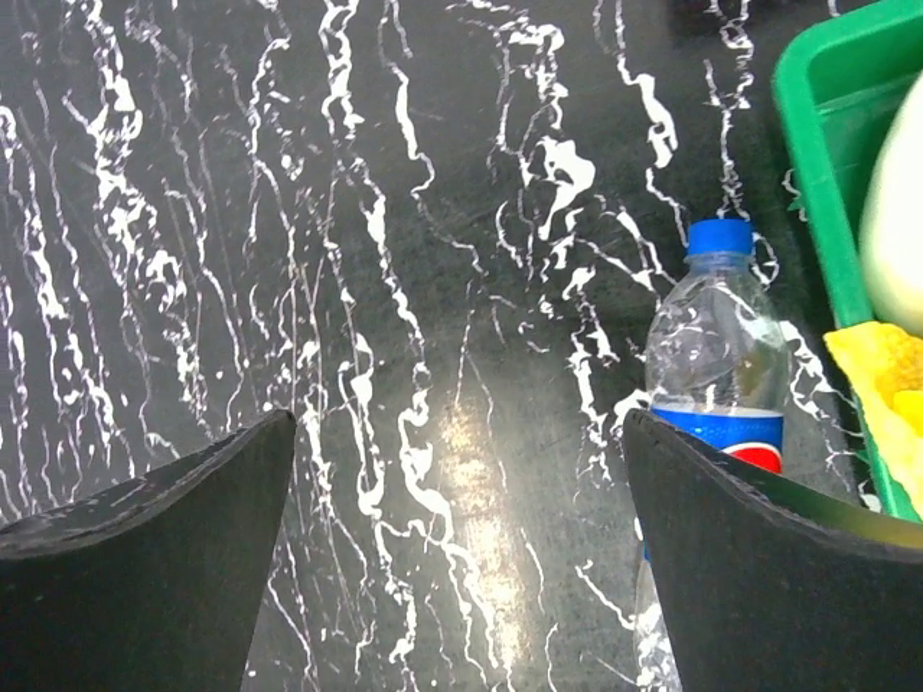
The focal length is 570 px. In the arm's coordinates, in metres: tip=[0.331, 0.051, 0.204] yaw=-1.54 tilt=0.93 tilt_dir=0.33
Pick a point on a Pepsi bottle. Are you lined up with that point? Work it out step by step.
Pepsi bottle: pixel (716, 353)
Going straight down, the gripper lands at: (586, 385)
Gap right in the image ~ 0.068 m
Gap up in the image ~ 0.018 m
Image right, in the arm's axes = (cos(yaw), sin(yaw)) = (cos(-1.54), sin(-1.54)) = (0.031, -1.000)
Image up, in the arm's axes = (-sin(yaw), cos(yaw)) = (1.000, 0.031)
Move = gap right * image right + gap up * image up = 0.068 * (0.031, -1.000) + 0.018 * (1.000, 0.031) = (0.020, -0.067) m
Target = tip + move = (0.331, 0.051) + (0.020, -0.067) = (0.351, -0.016) m
Length of the move = sqrt(0.020**2 + (-0.067)**2) = 0.070 m
Lined up (within 0.02 m)? 0.070 >= 0.02, so no
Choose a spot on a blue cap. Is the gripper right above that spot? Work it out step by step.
Blue cap: pixel (713, 234)
Going straight down, the gripper lands at: (586, 385)
Gap right in the image ~ 0.067 m
Gap up in the image ~ 0.076 m
Image right, in the arm's axes = (cos(yaw), sin(yaw)) = (cos(-1.54), sin(-1.54)) = (0.031, -1.000)
Image up, in the arm's axes = (-sin(yaw), cos(yaw)) = (1.000, 0.031)
Move = gap right * image right + gap up * image up = 0.067 * (0.031, -1.000) + 0.076 * (1.000, 0.031) = (0.078, -0.065) m
Target = tip + move = (0.331, 0.051) + (0.078, -0.065) = (0.409, -0.014) m
Length of the move = sqrt(0.078**2 + (-0.065)**2) = 0.102 m
Lined up (within 0.02 m)? 0.102 >= 0.02, so no
